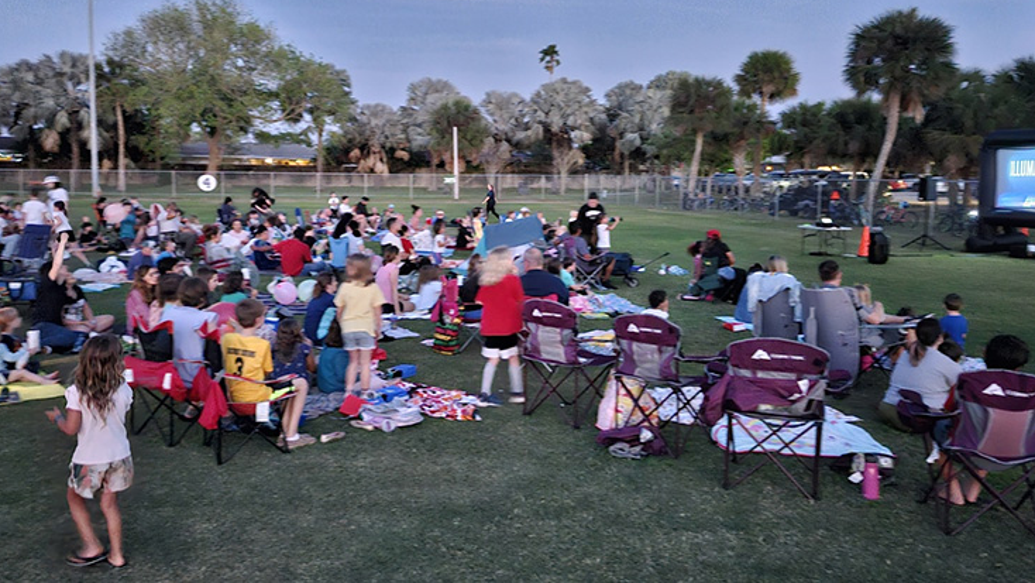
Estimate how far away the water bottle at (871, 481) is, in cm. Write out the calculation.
Edges: (871, 461), (870, 500)
Real span ≈ 26.4 cm
Apparent span = sqrt((871 - 870)^2 + (500 - 461)^2) = 39 px
Focal length ≈ 730 px
Depth = focal length * real span / apparent span = 730 * 26.4 / 39 = 494.2 cm
